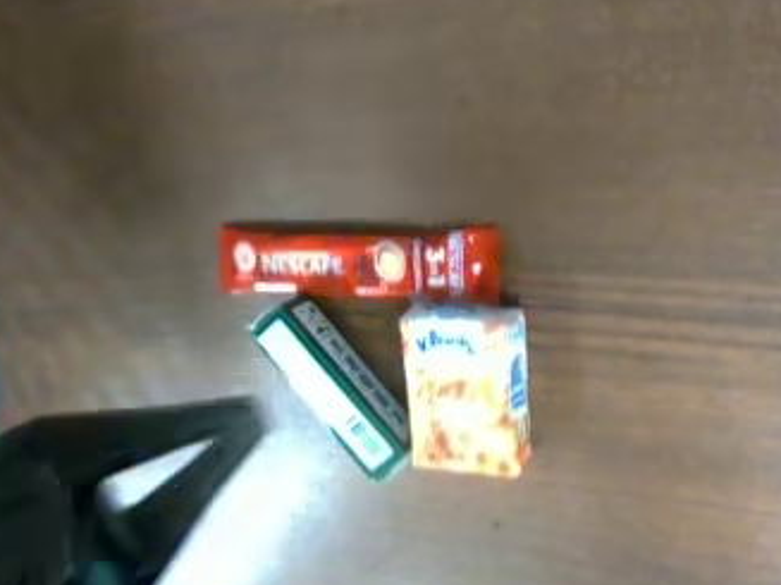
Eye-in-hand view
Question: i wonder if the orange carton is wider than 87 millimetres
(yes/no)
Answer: No.

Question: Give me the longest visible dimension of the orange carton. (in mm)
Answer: Approx. 79 millimetres.

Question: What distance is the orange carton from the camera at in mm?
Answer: Approx. 343 millimetres.

